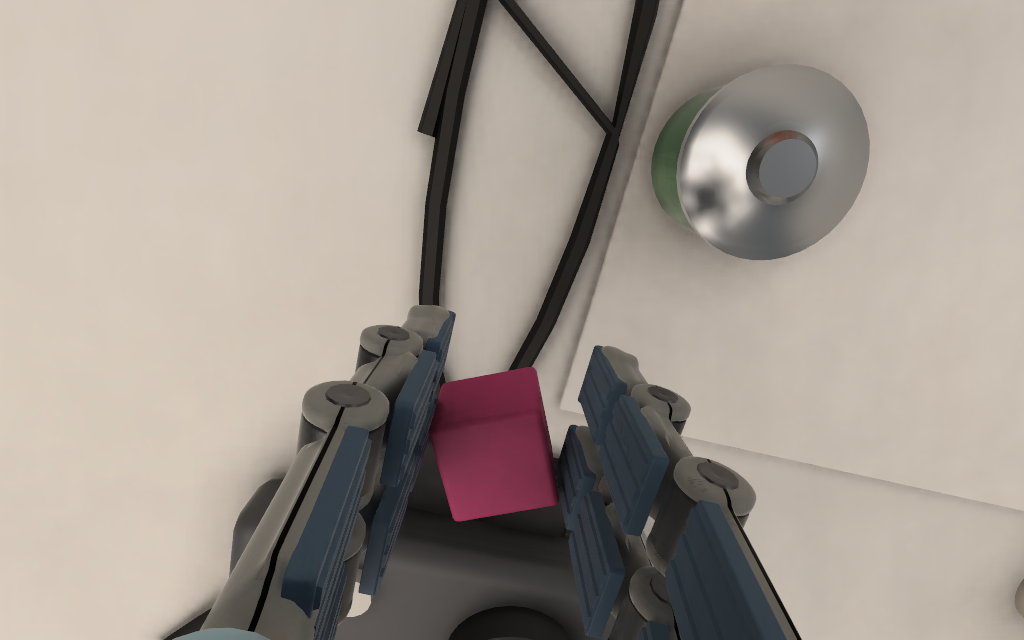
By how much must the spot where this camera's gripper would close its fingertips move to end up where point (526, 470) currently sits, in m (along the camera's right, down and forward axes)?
(0.005, 0.013, 0.006)

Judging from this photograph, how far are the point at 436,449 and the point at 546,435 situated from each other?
0.105 feet

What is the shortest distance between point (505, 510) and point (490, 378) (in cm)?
4.2

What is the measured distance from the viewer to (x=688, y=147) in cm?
19.1

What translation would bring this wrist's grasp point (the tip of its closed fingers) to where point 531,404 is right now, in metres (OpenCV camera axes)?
(0.007, -0.006, 0.004)

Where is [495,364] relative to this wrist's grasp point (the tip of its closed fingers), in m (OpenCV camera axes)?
(-0.007, -0.007, 0.131)

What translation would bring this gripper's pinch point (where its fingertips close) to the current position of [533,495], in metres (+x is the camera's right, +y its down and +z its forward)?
(0.008, 0.022, 0.009)

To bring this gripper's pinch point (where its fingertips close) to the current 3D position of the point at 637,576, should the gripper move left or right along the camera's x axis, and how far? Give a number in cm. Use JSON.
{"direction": "right", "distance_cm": 2.7}

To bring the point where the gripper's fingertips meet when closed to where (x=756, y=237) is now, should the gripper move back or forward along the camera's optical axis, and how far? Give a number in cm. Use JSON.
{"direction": "forward", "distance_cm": 5.3}

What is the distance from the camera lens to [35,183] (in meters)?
0.25

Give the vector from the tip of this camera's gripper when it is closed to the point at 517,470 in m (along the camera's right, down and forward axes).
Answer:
(0.003, 0.013, 0.006)

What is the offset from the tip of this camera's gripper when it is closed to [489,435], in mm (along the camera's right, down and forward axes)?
(-5, 2, 3)

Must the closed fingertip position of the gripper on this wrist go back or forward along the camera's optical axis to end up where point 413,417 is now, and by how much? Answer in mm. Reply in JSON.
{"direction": "back", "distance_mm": 47}

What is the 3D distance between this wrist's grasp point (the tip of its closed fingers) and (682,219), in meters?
0.13

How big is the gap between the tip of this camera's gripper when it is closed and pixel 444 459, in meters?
0.02

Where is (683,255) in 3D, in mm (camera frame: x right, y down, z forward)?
(83, -31, 254)

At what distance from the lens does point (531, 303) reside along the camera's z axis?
0.27 meters

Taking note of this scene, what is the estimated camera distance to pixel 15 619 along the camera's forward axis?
0.33 meters

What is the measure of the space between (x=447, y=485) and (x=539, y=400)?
0.121ft

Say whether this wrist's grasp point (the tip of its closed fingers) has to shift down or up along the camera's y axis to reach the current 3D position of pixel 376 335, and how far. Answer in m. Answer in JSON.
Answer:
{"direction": "up", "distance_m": 0.027}
